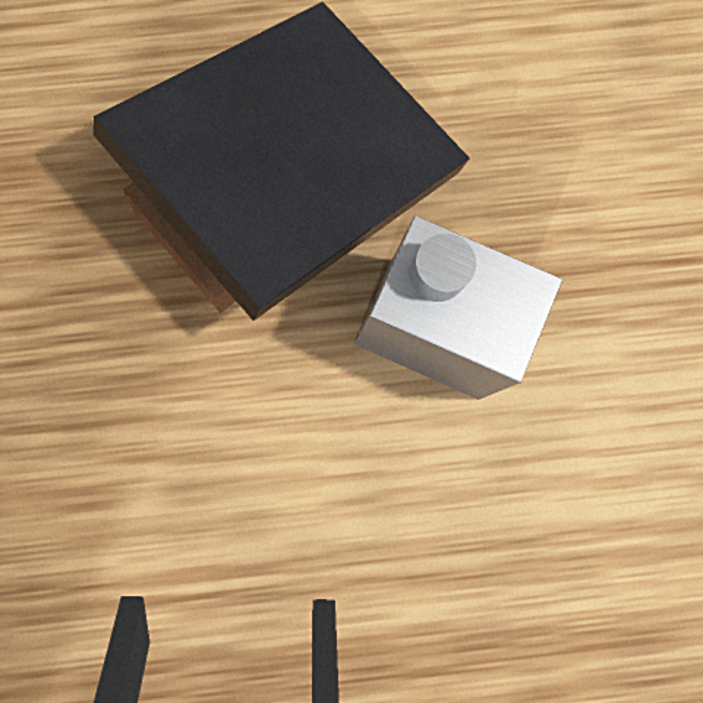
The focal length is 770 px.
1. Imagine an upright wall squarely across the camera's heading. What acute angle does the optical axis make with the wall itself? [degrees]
11 degrees.
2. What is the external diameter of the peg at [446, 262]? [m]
0.023 meters.
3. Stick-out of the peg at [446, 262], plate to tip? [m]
0.016 meters.
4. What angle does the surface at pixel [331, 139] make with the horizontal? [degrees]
19 degrees.
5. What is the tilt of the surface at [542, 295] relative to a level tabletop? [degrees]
0 degrees.
